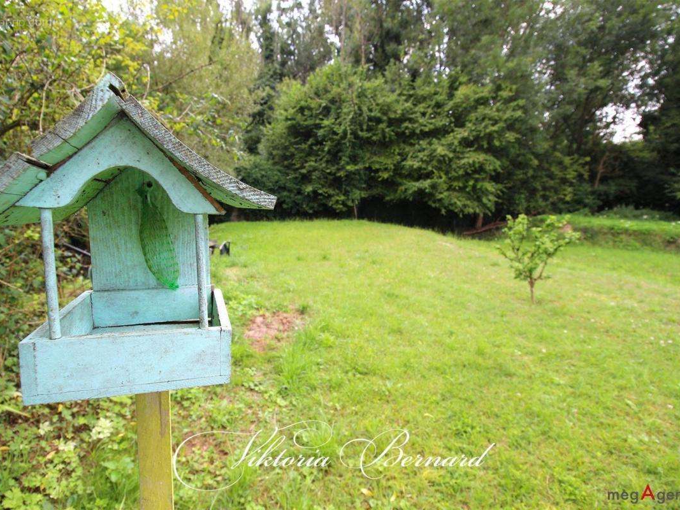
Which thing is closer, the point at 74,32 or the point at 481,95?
the point at 74,32

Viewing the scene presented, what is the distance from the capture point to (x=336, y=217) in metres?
16.5

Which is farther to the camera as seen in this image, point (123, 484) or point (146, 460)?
point (123, 484)

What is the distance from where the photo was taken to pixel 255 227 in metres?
12.2

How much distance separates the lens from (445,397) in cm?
314

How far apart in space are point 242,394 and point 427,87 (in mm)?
14919

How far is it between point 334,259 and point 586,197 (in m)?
14.8

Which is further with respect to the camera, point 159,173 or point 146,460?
point 146,460

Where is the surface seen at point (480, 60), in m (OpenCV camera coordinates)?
(5.55, -7.76, 14.79)

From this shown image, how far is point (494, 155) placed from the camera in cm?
1532

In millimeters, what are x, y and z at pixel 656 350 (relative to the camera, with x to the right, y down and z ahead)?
(3602, 1097, 4344)

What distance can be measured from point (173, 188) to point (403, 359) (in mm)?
3101

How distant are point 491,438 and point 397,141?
14.3 meters

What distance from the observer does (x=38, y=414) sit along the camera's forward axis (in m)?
2.36

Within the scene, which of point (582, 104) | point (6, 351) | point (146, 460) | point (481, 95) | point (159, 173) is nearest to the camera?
point (159, 173)

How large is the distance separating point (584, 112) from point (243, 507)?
21.5 meters

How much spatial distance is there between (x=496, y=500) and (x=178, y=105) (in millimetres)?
6167

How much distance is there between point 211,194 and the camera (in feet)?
3.82

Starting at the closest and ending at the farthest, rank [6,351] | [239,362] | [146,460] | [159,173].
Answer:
1. [159,173]
2. [146,460]
3. [6,351]
4. [239,362]

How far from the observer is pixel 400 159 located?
15279 millimetres

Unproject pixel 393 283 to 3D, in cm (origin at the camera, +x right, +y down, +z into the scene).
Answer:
(89, 48, 618)

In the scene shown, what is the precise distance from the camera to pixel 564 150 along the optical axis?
689 inches

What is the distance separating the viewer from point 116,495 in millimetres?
1932
